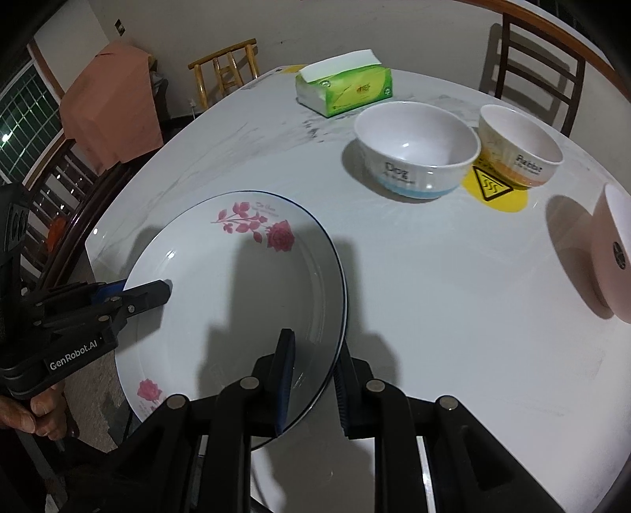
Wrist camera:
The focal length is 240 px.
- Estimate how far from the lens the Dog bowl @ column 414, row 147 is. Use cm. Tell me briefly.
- About 22.3 centimeters from the camera.
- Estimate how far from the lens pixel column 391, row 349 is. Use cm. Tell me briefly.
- About 15.8 centimeters from the camera.
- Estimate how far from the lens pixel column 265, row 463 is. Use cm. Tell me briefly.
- About 13.7 centimeters from the camera.
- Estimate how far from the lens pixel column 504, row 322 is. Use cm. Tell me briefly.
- About 14.3 centimeters from the camera.
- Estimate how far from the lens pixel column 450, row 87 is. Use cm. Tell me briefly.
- About 31.8 centimeters from the camera.
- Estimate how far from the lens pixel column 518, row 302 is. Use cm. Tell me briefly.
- About 14.5 centimeters from the camera.
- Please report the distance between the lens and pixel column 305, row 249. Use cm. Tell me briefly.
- Roughly 14.1 centimeters from the viewpoint.
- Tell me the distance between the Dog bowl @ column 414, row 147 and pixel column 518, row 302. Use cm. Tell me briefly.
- It comes to 18.9 centimeters.
